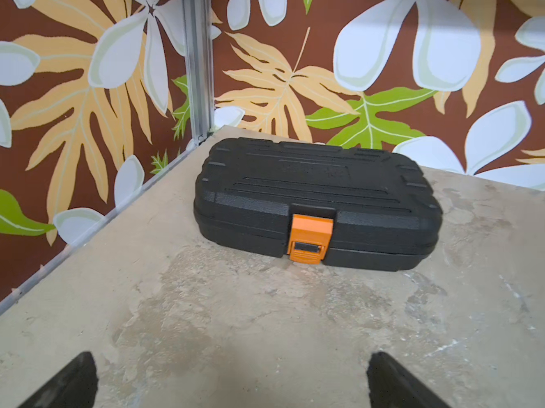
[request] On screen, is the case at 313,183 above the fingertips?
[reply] Yes.
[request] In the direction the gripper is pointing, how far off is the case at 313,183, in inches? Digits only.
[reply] 7.9
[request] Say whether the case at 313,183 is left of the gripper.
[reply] No.
